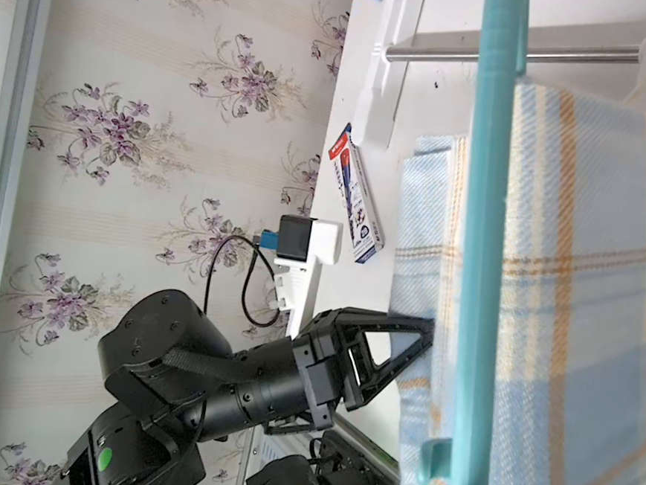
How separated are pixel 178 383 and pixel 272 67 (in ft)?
1.82

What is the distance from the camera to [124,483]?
371mm

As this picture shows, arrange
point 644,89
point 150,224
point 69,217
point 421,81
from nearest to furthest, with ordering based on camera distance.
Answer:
point 644,89, point 421,81, point 69,217, point 150,224

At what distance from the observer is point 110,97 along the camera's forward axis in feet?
2.31

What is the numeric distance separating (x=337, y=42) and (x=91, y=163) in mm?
413

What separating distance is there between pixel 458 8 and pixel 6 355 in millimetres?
689

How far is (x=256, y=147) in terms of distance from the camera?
0.81 meters

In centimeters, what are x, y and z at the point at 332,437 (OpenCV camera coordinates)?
(1.9, 24.3, 68.1)

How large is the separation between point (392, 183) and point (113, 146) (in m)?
0.37

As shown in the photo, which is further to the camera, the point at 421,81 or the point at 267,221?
the point at 267,221

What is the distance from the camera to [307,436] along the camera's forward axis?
2.447 feet

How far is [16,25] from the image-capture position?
616 millimetres

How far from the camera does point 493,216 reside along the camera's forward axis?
0.339 ft

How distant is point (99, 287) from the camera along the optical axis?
74.1 cm

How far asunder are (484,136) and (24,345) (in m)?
0.74

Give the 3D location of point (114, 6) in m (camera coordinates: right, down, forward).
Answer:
(-0.256, -0.280, 0.688)

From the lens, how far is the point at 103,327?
2.471 ft

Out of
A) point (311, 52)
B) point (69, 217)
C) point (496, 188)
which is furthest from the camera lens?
point (311, 52)

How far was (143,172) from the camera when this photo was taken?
0.74 metres

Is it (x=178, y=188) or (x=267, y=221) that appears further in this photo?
(x=267, y=221)

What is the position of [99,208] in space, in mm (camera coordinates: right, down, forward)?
(-285, -43, 723)

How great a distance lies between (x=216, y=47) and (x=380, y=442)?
559 mm

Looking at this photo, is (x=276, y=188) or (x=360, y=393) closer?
(x=360, y=393)
